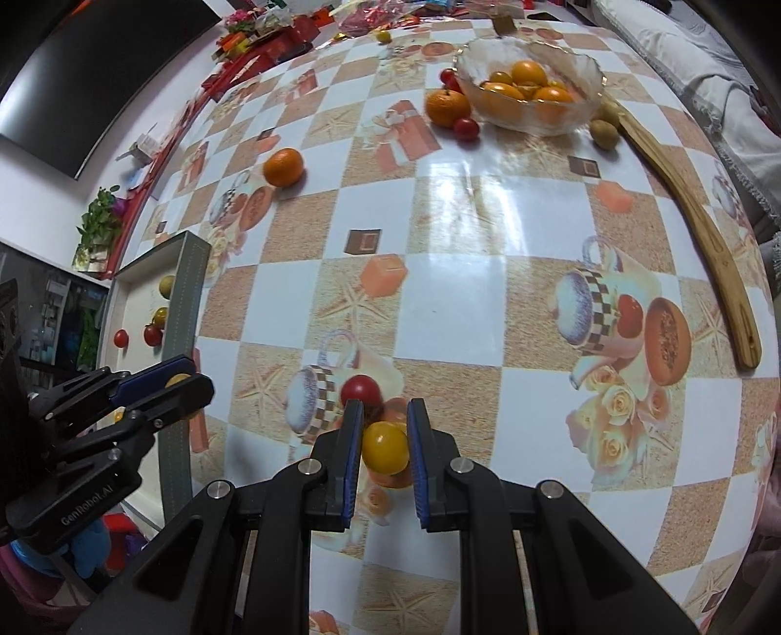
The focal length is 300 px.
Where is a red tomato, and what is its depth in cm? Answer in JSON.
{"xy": [361, 389], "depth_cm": 15.9}
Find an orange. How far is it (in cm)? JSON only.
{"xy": [283, 168], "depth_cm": 22.2}
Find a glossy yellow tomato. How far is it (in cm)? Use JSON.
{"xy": [383, 446], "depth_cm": 12.4}
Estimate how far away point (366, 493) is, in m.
0.162
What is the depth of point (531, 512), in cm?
6.4
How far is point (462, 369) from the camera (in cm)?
16.0
